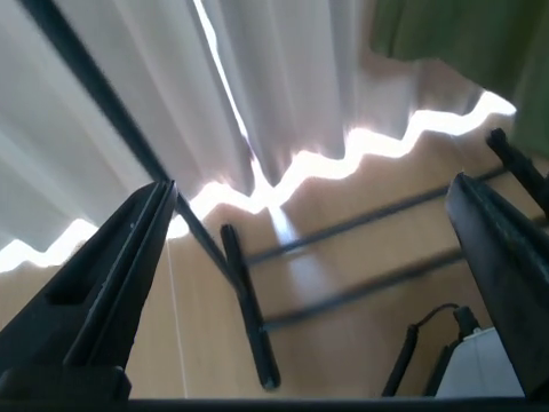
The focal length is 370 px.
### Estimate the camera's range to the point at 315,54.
0.713 m.

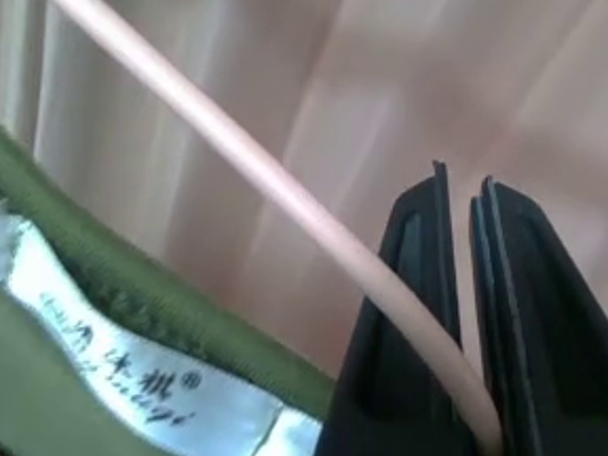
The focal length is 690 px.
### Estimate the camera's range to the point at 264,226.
0.802 m.

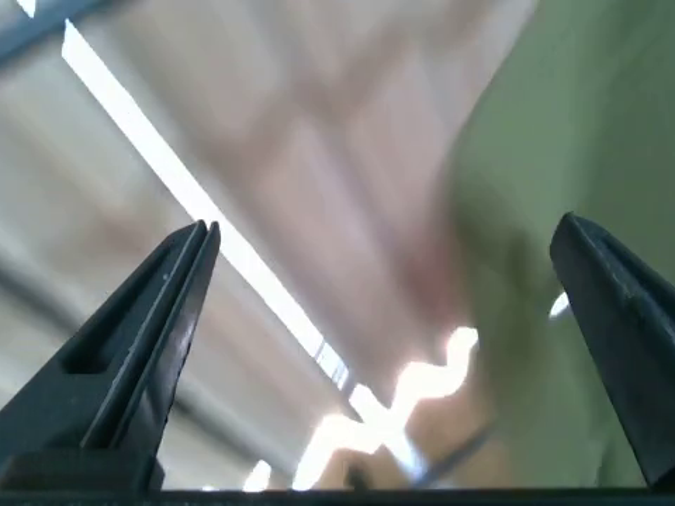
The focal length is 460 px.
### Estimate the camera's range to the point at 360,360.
1.057 m.

